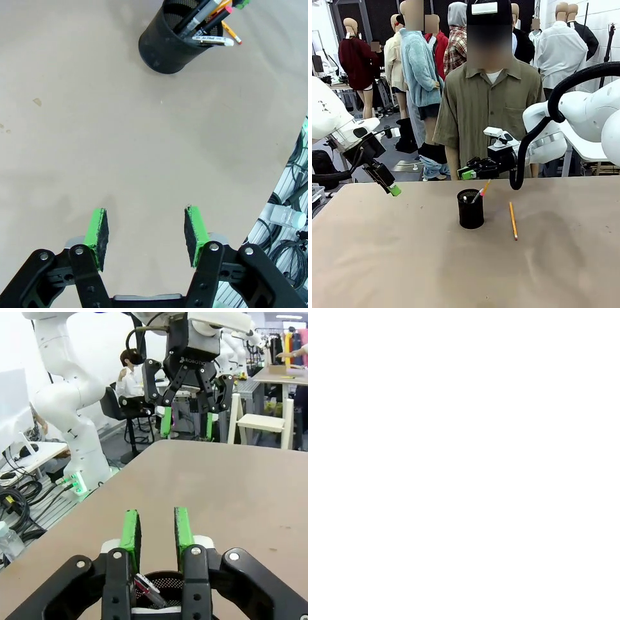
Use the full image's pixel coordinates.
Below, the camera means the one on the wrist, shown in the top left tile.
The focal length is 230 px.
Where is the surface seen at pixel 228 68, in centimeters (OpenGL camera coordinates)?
(13.0, 14.6, -37.0)

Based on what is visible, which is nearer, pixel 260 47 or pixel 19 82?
pixel 19 82

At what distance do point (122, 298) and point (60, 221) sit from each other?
232 mm

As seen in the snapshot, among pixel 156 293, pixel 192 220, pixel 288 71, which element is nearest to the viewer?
pixel 192 220

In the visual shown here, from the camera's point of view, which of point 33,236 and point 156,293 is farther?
point 156,293

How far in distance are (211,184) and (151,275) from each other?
17.0 cm

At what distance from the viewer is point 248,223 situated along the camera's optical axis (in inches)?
15.28

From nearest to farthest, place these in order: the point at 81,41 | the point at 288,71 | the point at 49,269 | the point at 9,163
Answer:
1. the point at 49,269
2. the point at 9,163
3. the point at 81,41
4. the point at 288,71

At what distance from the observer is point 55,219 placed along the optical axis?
0.278 meters

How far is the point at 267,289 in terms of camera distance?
8.0cm

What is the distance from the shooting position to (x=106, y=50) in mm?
299

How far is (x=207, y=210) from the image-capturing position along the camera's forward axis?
356 mm

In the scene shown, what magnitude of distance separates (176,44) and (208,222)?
0.266 meters

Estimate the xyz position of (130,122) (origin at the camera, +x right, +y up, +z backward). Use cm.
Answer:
(-3.2, 4.3, -31.2)

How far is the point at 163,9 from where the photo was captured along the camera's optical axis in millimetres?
230

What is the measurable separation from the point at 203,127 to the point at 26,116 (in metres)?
0.254

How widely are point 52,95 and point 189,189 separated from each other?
9.22 inches

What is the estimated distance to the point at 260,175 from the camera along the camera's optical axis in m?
0.395

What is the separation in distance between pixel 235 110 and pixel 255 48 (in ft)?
0.490

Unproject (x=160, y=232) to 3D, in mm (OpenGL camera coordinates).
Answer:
(10, -114, -329)

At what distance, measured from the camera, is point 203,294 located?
77 millimetres

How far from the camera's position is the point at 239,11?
1.263 feet

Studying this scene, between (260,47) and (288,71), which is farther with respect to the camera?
(288,71)
